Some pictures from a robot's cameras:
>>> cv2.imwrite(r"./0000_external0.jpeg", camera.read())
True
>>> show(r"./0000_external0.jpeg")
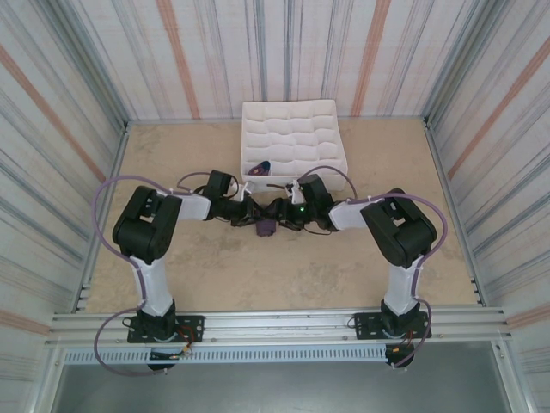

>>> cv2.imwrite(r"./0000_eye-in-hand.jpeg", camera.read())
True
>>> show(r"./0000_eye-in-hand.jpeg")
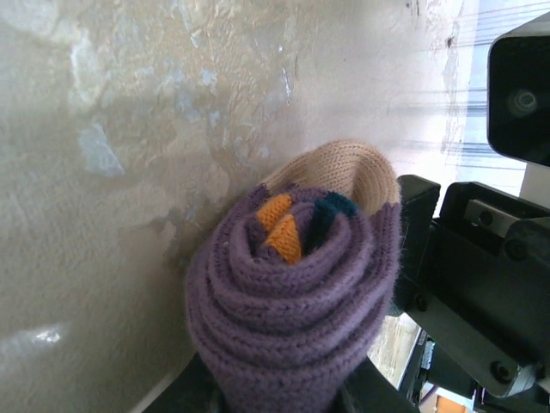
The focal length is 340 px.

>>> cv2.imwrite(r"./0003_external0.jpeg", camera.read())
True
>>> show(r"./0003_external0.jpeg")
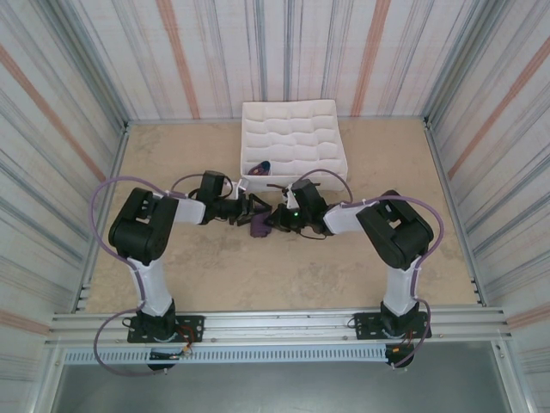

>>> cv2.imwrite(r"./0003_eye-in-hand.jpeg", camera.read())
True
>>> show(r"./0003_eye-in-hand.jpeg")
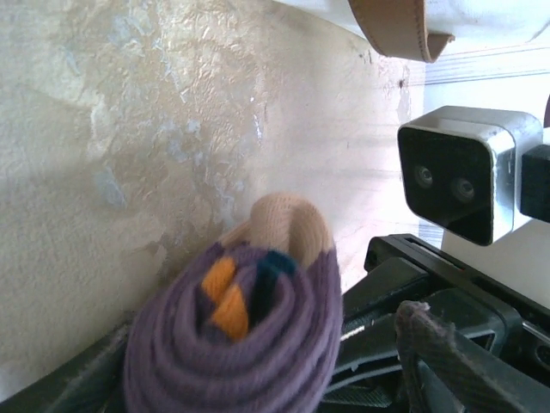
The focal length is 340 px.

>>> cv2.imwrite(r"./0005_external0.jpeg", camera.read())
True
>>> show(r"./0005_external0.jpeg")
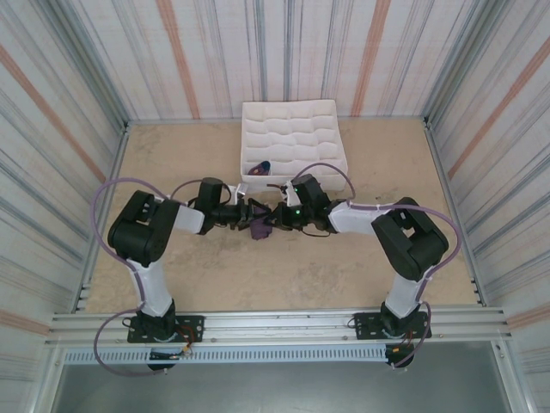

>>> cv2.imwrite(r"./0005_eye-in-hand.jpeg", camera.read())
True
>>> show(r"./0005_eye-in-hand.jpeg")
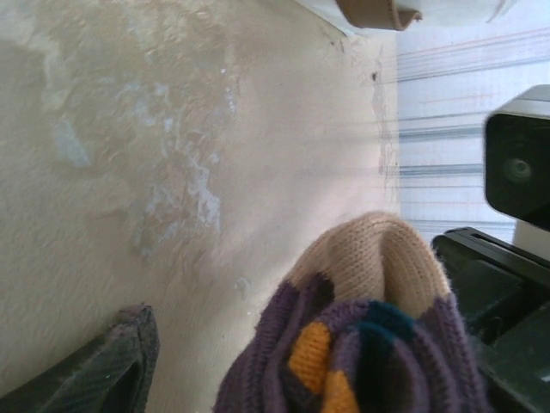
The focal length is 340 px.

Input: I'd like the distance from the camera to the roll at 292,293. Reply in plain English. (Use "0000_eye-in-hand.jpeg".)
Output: The camera is 6.2 cm from the roll at 292,293.
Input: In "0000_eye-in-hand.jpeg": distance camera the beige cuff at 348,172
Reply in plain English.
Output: 9.2 cm.
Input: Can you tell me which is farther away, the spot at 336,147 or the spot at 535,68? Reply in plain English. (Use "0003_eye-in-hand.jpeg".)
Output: The spot at 535,68 is the more distant one.
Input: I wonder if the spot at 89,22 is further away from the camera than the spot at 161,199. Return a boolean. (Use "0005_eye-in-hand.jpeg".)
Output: False
